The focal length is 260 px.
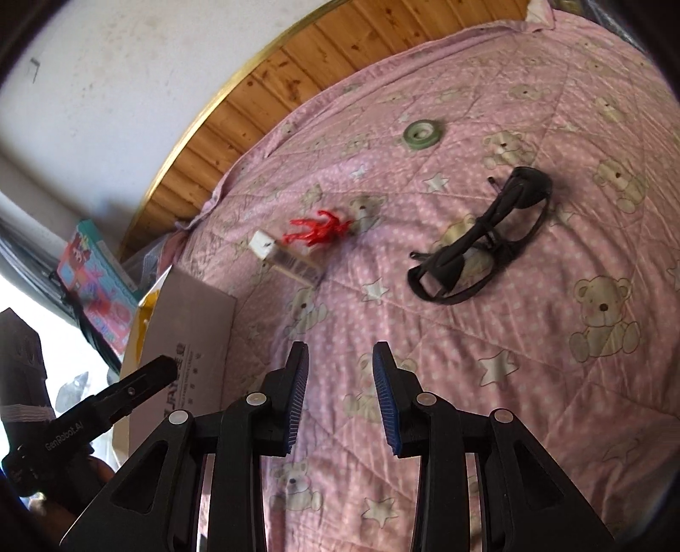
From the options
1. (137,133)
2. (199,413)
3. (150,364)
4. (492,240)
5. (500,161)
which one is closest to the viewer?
(150,364)

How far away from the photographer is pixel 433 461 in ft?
0.168

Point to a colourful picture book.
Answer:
(98, 280)

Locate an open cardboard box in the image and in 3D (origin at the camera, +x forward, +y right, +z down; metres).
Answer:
(187, 327), at (0.306, -0.200, 0.062)

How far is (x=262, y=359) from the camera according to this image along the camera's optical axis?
0.956 ft

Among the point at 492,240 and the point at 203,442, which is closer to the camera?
the point at 203,442

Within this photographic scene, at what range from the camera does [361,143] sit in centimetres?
37.1

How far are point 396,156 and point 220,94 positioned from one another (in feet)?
1.582

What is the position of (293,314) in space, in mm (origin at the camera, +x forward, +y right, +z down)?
(291, -48, 37)

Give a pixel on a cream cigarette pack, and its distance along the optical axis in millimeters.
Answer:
(285,259), 255 millimeters

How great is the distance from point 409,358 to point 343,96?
556mm

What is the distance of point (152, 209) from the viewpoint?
74.1 centimetres

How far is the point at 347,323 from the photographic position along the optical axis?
9.39 inches

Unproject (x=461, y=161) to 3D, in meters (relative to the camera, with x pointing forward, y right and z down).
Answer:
(0.232, 0.131, -0.126)

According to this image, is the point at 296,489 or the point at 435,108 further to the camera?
the point at 435,108

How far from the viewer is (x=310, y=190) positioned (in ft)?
1.292

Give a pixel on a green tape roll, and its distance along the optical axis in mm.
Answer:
[421, 133], 282 mm

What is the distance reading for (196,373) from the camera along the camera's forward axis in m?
0.295

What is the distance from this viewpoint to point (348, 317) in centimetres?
24.1

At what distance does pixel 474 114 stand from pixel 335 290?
11.08 inches
